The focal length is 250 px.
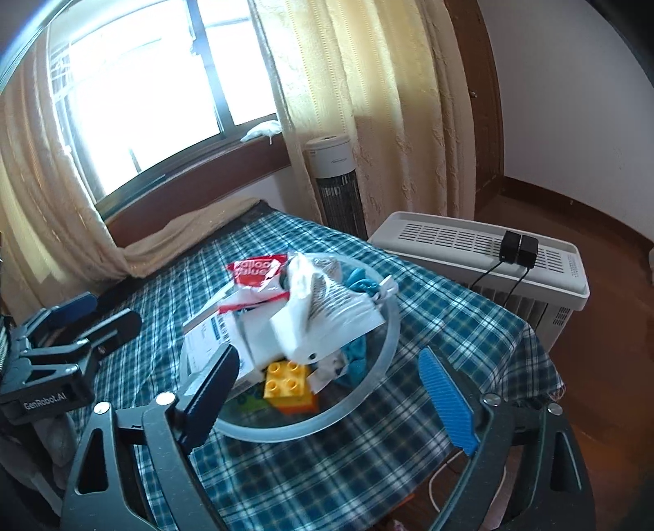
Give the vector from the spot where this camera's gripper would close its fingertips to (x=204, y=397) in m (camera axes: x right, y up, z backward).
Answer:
(-0.045, -0.007, 0.055)

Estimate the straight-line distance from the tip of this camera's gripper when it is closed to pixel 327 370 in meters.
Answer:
0.048

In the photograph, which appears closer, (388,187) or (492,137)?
(388,187)

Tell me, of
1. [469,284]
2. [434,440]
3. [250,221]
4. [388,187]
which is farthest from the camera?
[388,187]

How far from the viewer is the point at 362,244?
36.4 centimetres

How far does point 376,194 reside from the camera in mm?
887

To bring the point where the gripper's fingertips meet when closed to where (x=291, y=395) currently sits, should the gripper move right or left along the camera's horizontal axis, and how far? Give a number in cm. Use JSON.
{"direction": "left", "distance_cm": 2.7}

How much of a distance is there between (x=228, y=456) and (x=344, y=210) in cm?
63.7

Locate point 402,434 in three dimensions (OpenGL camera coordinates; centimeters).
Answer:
(5.5, -11.6, -15.3)

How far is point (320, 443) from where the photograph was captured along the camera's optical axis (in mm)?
165

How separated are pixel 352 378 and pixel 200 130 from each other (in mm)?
820

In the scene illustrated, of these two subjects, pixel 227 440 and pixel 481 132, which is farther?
pixel 481 132

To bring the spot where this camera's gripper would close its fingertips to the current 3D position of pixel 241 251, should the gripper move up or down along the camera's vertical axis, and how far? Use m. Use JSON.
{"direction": "up", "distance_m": 0.082}

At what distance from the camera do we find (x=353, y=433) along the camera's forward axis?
16.5 cm

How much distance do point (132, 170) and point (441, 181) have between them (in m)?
1.162

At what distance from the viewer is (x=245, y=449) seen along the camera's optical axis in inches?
6.63

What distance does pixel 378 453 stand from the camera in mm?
147

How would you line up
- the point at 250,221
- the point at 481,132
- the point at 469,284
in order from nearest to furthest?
the point at 469,284
the point at 250,221
the point at 481,132

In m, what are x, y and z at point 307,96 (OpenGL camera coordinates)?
(-0.056, 0.503, -0.570)

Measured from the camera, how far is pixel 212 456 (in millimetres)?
165

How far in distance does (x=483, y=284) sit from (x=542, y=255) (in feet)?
0.580

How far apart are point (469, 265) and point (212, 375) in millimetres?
517

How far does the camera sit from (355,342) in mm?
192

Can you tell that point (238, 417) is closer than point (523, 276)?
Yes

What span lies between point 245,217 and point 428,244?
443 mm

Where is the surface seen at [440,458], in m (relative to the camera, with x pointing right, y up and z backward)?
(0.082, -0.132, -0.133)

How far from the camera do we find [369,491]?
0.411ft
